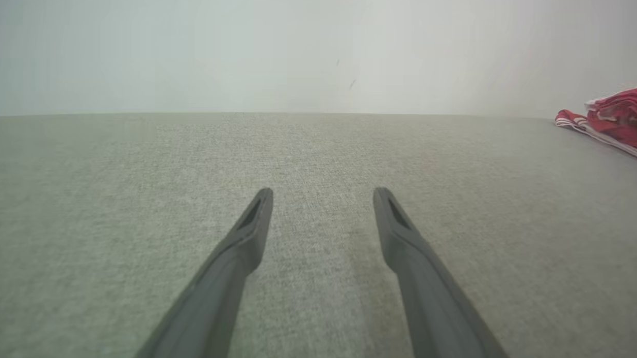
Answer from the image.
What distance is pixel (398, 75) from the camera at?
(A) 0.49 meters
(B) 0.31 meters
A
Estimate how far from the lens pixel (573, 268) is.
(A) 0.08 meters
(B) 0.12 meters
B
What depth would a depth sensor at the camera report for pixel (377, 162)?
(A) 0.04 meters
(B) 0.18 meters
(C) 0.09 meters
B
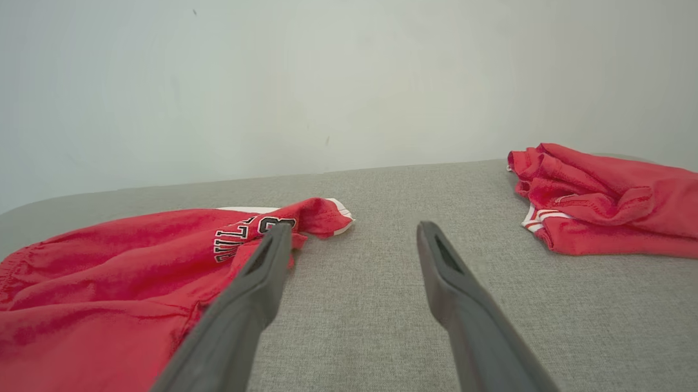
What distance is pixel (285, 156) from the camera at?
(A) 0.45 meters
(B) 0.95 meters
(C) 0.65 meters
(D) 1.38 meters
C
Estimate how far from the lens pixel (312, 340) is.
(A) 0.32 meters
(B) 0.13 meters
(C) 0.20 meters
C
What depth would a depth sensor at the camera report for pixel (593, 28)?
(A) 1.54 meters
(B) 0.49 meters
(C) 0.28 meters
(D) 0.87 meters
B
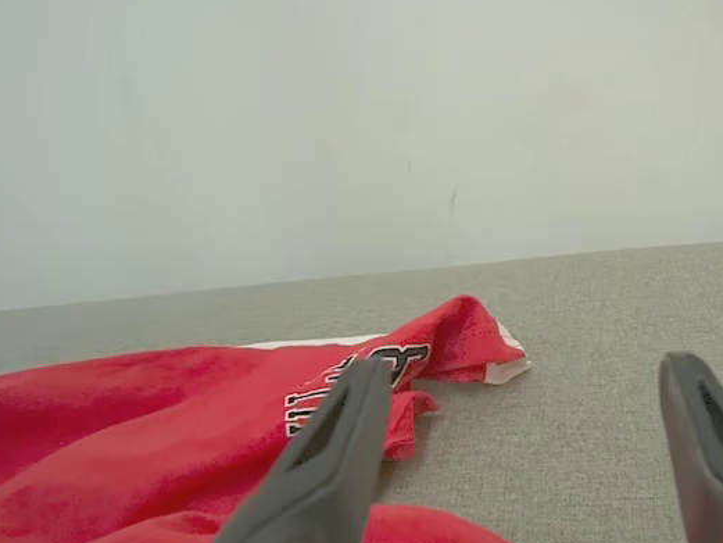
What distance is pixel (601, 454) from the camera at?
(A) 0.25 meters
(B) 0.14 meters
(C) 0.44 meters
A
Estimate how far from the lens pixel (611, 510) is.
(A) 0.22 meters
(B) 0.14 meters
(C) 0.09 meters
A
What depth would a depth sensor at the camera report for pixel (157, 513)?
(A) 0.12 meters
(B) 0.26 meters
(C) 0.56 meters
(D) 0.06 meters
B
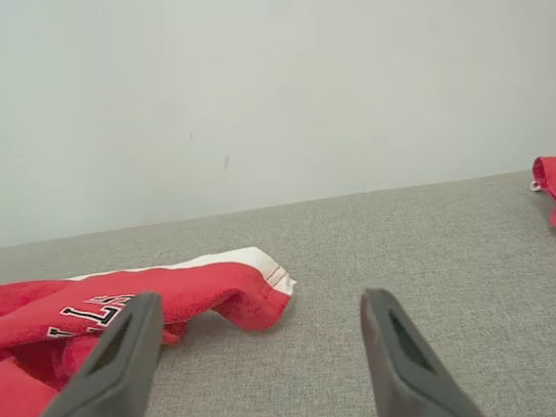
What distance is pixel (386, 331) from the camera at?
(A) 0.09 meters
(B) 0.13 meters
A
Estimate how far from the lens pixel (138, 287) is.
(A) 0.13 meters
(B) 0.98 meters
(C) 0.50 meters
(D) 0.25 meters
D
What depth would a depth sensor at the camera report for pixel (522, 125)?
(A) 0.57 meters
(B) 1.70 meters
(C) 0.99 meters
A
